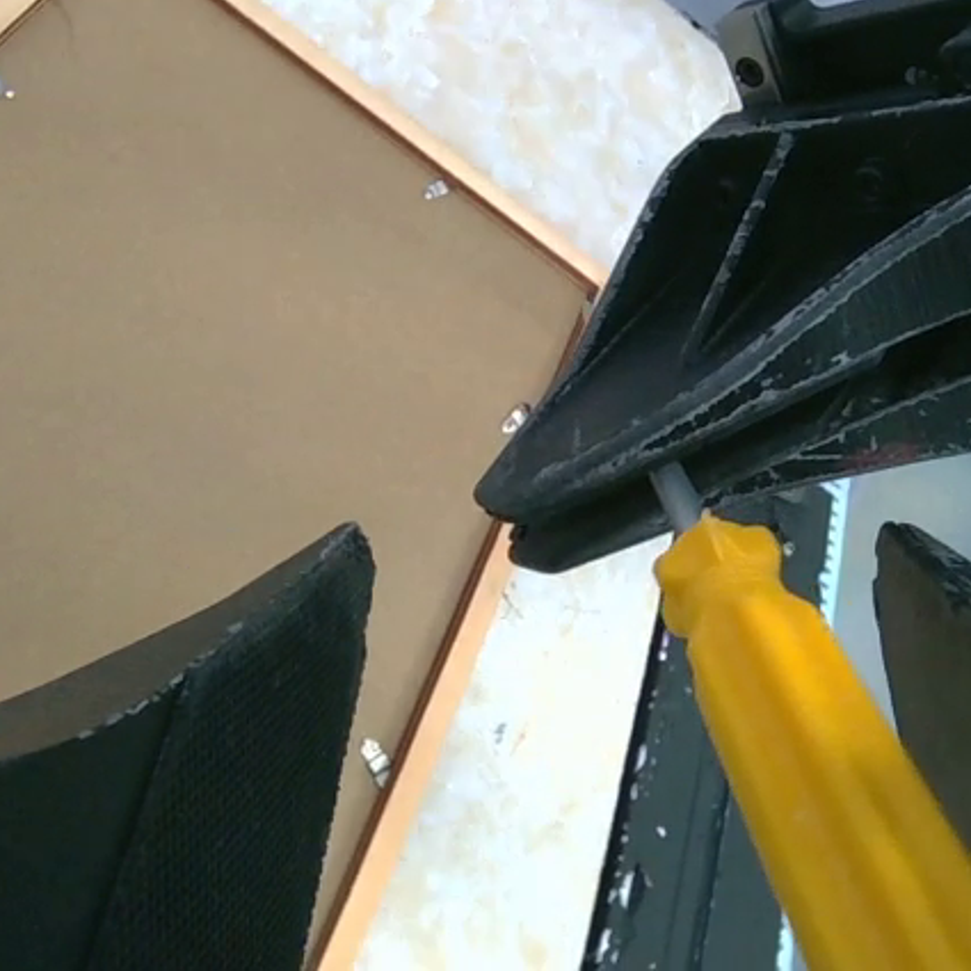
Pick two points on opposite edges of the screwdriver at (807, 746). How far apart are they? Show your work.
True size ≈ 1.7 cm
Edge pixels: (733, 793), (877, 704)
Apparent size = √((877 − 733)² + (793 − 704)²) = 169 px
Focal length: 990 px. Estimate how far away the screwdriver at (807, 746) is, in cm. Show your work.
Distance = focal length × true size / apparent size = 990 × 1.7 / 169 = 10.0 cm
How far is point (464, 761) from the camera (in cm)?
47.5
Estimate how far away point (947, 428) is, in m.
0.152
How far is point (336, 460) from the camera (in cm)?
47.2
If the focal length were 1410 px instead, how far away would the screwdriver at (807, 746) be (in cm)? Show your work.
Distance = focal length × true size / apparent size = 1410 × 1.7 / 169 = 14.2 cm
